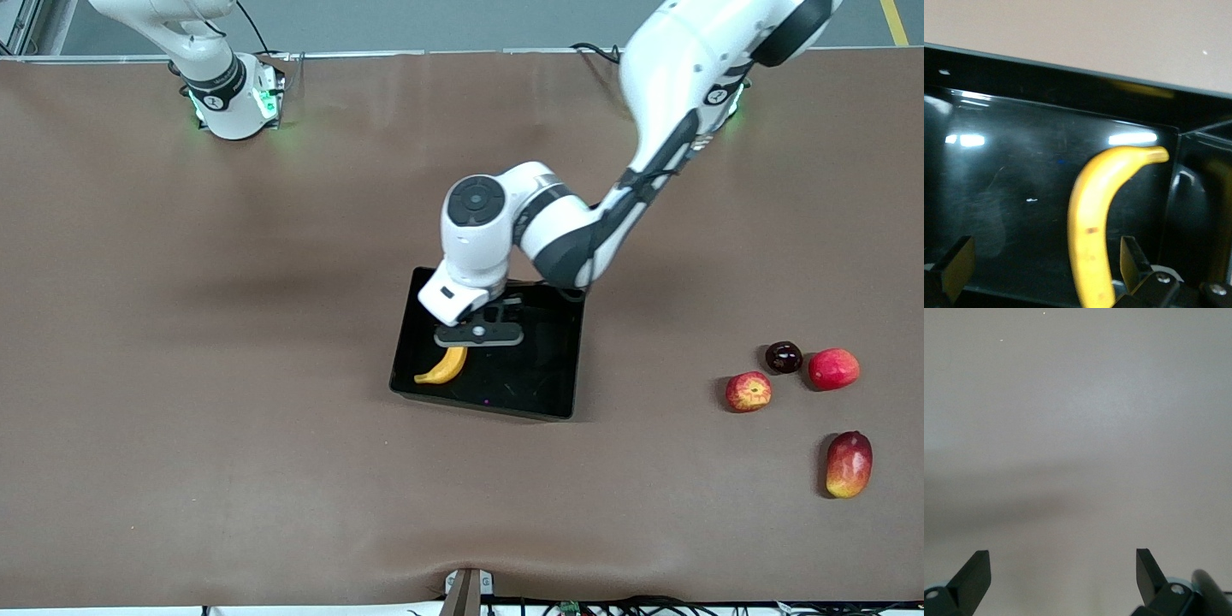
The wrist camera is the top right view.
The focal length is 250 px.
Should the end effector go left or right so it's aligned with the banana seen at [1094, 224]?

Right, I think.

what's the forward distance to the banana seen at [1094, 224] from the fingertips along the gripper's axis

0.071m more.

